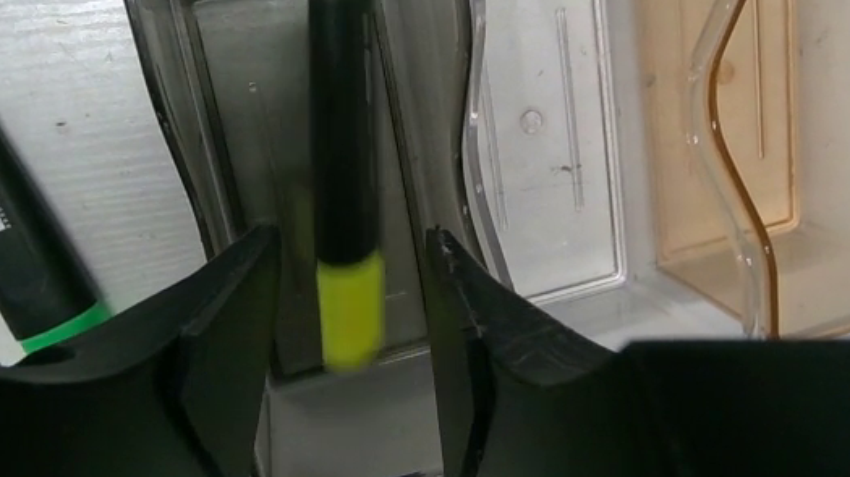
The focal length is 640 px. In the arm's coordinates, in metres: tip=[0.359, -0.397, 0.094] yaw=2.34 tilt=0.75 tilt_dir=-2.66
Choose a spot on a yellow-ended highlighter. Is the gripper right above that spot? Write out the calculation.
Yellow-ended highlighter: pixel (347, 183)
Spot straight below the gripper: (314, 195)
Gap right in the picture ~ 0.009 m
Gap up in the picture ~ 0.004 m
Picture right, in the arm's axes = (cos(yaw), sin(yaw)) = (cos(2.34), sin(2.34)) = (-0.696, 0.718)
Picture up, in the arm's axes = (-sin(yaw), cos(yaw)) = (-0.718, -0.696)
Move = gap right * picture right + gap up * picture up = 0.009 * (-0.696, 0.718) + 0.004 * (-0.718, -0.696) = (-0.009, 0.004) m
Target = tip + move = (0.359, -0.397) + (-0.009, 0.004) = (0.350, -0.393) m
Length of the move = sqrt((-0.009)**2 + 0.004**2) = 0.010 m
Lined up (within 0.02 m)? 0.010 < 0.02, so yes
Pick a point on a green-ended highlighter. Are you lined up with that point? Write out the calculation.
Green-ended highlighter: pixel (7, 222)
Spot straight below the gripper: (314, 195)
Gap right in the picture ~ -0.093 m
Gap up in the picture ~ -0.007 m
Picture right, in the arm's axes = (cos(yaw), sin(yaw)) = (cos(2.34), sin(2.34)) = (-0.696, 0.718)
Picture up, in the arm's axes = (-sin(yaw), cos(yaw)) = (-0.718, -0.696)
Move = gap right * picture right + gap up * picture up = -0.093 * (-0.696, 0.718) + (-0.007) * (-0.718, -0.696) = (0.070, -0.062) m
Target = tip + move = (0.359, -0.397) + (0.070, -0.062) = (0.429, -0.459) m
Length of the move = sqrt(0.070**2 + (-0.062)**2) = 0.094 m
Lined up (within 0.02 m)? 0.094 >= 0.02, so no
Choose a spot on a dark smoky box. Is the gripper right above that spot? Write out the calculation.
Dark smoky box: pixel (159, 86)
Spot straight below the gripper: (314, 195)
Gap right in the picture ~ -0.042 m
Gap up in the picture ~ 0.036 m
Picture right, in the arm's axes = (cos(yaw), sin(yaw)) = (cos(2.34), sin(2.34)) = (-0.696, 0.718)
Picture up, in the arm's axes = (-sin(yaw), cos(yaw)) = (-0.718, -0.696)
Move = gap right * picture right + gap up * picture up = -0.042 * (-0.696, 0.718) + 0.036 * (-0.718, -0.696) = (0.003, -0.055) m
Target = tip + move = (0.359, -0.397) + (0.003, -0.055) = (0.362, -0.452) m
Length of the move = sqrt(0.003**2 + (-0.055)**2) = 0.055 m
Lined up (within 0.02 m)? 0.055 >= 0.02, so no
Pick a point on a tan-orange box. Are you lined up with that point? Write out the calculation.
Tan-orange box: pixel (790, 101)
Spot straight below the gripper: (314, 195)
Gap right in the picture ~ 0.199 m
Gap up in the picture ~ 0.026 m
Picture right, in the arm's axes = (cos(yaw), sin(yaw)) = (cos(2.34), sin(2.34)) = (-0.696, 0.718)
Picture up, in the arm's axes = (-sin(yaw), cos(yaw)) = (-0.718, -0.696)
Move = gap right * picture right + gap up * picture up = 0.199 * (-0.696, 0.718) + 0.026 * (-0.718, -0.696) = (-0.157, 0.125) m
Target = tip + move = (0.359, -0.397) + (-0.157, 0.125) = (0.202, -0.272) m
Length of the move = sqrt((-0.157)**2 + 0.125**2) = 0.201 m
Lined up (within 0.02 m)? 0.201 >= 0.02, so no
